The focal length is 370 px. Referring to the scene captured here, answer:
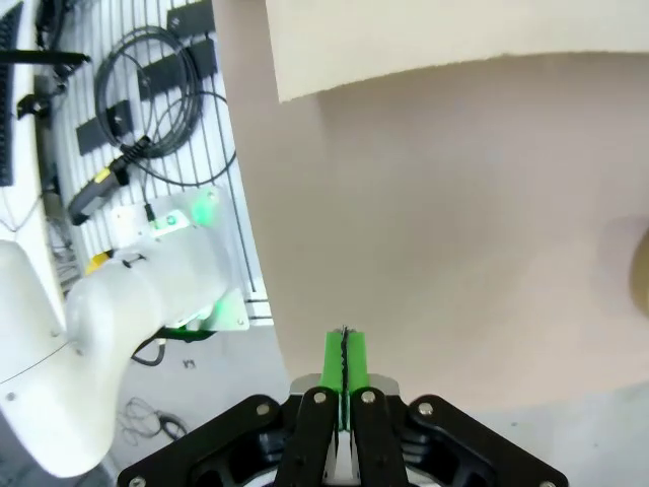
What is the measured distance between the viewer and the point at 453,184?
0.328m

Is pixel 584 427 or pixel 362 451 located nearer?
pixel 362 451

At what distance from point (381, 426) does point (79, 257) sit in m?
0.804

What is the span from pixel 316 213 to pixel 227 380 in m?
1.198

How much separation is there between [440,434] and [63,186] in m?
0.827

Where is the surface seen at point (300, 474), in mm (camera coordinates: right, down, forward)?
(-6, 50, 72)

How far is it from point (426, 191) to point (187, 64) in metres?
0.414

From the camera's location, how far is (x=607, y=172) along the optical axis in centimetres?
28.1

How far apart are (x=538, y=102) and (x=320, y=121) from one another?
214 mm

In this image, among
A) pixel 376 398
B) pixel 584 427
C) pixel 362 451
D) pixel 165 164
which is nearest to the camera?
pixel 362 451

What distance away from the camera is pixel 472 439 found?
3.21 inches

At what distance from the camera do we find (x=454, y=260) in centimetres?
34.7

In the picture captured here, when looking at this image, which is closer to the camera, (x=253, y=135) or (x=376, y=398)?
(x=376, y=398)

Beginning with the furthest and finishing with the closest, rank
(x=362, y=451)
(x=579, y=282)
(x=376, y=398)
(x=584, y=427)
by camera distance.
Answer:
(x=584, y=427), (x=579, y=282), (x=376, y=398), (x=362, y=451)

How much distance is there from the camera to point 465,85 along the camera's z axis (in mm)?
299

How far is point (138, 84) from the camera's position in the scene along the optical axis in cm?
52.2

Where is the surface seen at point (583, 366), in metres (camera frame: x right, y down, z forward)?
(0.300, 0.133, 0.338)

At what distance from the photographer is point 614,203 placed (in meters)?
0.287

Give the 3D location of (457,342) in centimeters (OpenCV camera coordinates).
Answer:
(14.2, 9.6, 36.9)

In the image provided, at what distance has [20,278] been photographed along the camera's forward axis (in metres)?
0.251

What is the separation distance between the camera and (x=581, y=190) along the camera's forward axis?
0.965 ft

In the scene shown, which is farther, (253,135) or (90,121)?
(90,121)

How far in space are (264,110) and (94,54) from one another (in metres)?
0.494
